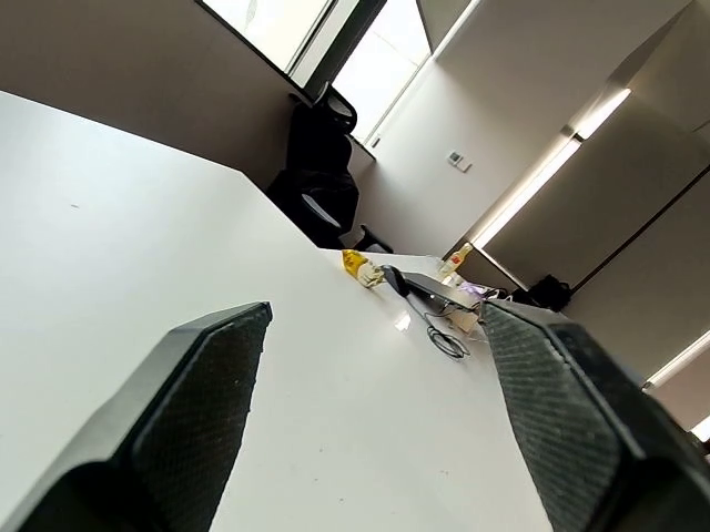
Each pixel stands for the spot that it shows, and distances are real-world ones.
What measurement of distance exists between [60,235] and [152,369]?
0.283 meters

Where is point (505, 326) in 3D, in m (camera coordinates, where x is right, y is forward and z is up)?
(0.035, 0.085, -0.010)

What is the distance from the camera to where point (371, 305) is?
0.614 m

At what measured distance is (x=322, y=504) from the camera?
0.236 metres

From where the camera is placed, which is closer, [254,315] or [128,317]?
[254,315]

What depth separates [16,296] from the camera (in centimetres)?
20.0

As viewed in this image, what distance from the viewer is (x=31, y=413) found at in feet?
0.532

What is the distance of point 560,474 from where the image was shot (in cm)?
6.3

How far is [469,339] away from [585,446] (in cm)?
95.7

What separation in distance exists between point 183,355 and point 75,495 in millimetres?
25

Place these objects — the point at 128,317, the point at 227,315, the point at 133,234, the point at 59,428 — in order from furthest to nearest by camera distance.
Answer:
1. the point at 133,234
2. the point at 128,317
3. the point at 59,428
4. the point at 227,315

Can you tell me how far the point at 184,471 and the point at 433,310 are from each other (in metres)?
0.891

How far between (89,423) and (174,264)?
0.310 m

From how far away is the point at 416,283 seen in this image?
905mm

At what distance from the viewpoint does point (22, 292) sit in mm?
205

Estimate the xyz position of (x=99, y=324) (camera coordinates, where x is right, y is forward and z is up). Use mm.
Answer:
(-178, 224, -24)

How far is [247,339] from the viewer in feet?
0.280

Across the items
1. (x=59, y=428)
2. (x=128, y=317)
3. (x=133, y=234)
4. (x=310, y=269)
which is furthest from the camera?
(x=310, y=269)

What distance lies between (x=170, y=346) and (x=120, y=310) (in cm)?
22.5

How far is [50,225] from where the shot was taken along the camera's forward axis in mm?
258

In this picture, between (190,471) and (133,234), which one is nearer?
(190,471)

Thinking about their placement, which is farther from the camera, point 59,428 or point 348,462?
point 348,462

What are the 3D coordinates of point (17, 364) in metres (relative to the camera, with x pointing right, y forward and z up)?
(-0.183, 0.174, -0.039)
